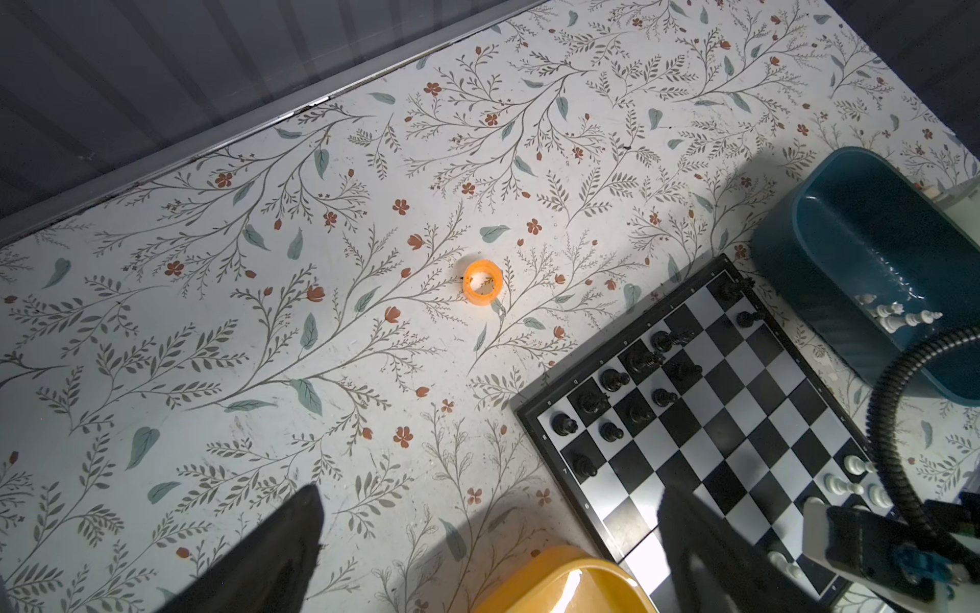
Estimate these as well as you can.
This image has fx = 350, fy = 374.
Operator: Where, left or right, would the white pawn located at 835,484 be in a top-bottom flipped copy of the picture?
Robot: right
Operator: If the gripper is at the image centre, which way, right or left, must it move in the image to get away from the black-and-silver checked chessboard located at 757,430?
Robot: left
